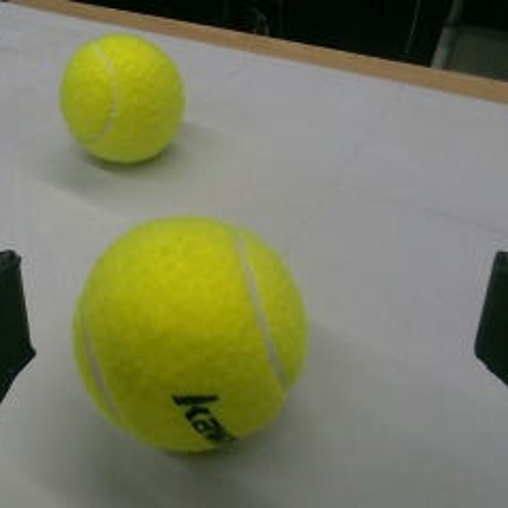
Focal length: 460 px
How wide must the gripper open to fit around the tennis ball located at 189,322? I need it in m. Answer: 0.060 m
